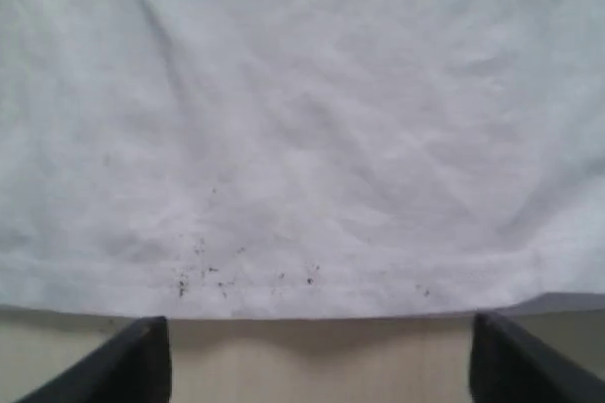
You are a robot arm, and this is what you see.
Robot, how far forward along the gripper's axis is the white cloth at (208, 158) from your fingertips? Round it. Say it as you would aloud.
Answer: Three inches.
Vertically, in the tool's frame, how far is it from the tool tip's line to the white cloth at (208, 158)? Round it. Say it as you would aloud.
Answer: Up by one inch.
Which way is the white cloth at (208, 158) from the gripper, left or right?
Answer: Left.
